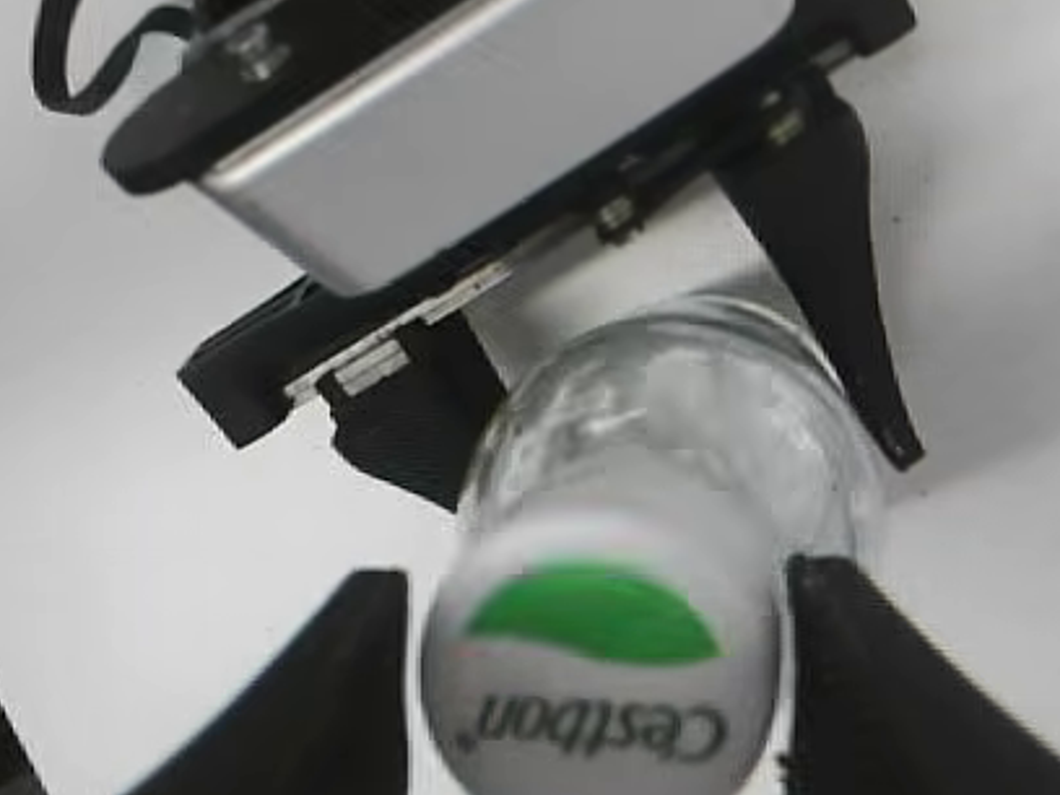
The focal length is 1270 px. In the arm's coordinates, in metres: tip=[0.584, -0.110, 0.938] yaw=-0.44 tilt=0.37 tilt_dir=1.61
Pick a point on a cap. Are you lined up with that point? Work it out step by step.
Cap: pixel (601, 697)
Spot straight below the gripper: (598, 669)
Offset right in the picture ~ 0.002 m
Offset up in the picture ~ 0.002 m
Picture right, in the arm's axes = (cos(yaw), sin(yaw)) = (cos(-0.44), sin(-0.44)) = (0.905, -0.426)
Picture up, in the arm's axes = (-sin(yaw), cos(yaw)) = (0.426, 0.905)
Move = offset right * picture right + offset up * picture up = 0.002 * (0.905, -0.426) + 0.002 * (0.426, 0.905) = (0.003, 0.001) m
Goal = tip + move = (0.584, -0.110) + (0.003, 0.001) = (0.587, -0.109) m
Distance to move = sqrt(0.003**2 + 0.001**2) = 0.003 m
Lined up (within 0.02 m)? 0.003 < 0.02, so yes
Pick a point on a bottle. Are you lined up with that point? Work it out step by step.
Bottle: pixel (671, 424)
Spot straight below the gripper: (598, 669)
Offset right in the picture ~ 0.003 m
Offset up in the picture ~ 0.019 m
Picture right, in the arm's axes = (cos(yaw), sin(yaw)) = (cos(-0.44), sin(-0.44)) = (0.905, -0.426)
Picture up, in the arm's axes = (-sin(yaw), cos(yaw)) = (0.426, 0.905)
Move = offset right * picture right + offset up * picture up = 0.003 * (0.905, -0.426) + 0.019 * (0.426, 0.905) = (0.011, 0.016) m
Goal = tip + move = (0.584, -0.110) + (0.011, 0.016) = (0.595, -0.094) m
Distance to move = sqrt(0.011**2 + 0.016**2) = 0.019 m
Lined up (within 0.02 m)? 0.019 < 0.02, so yes
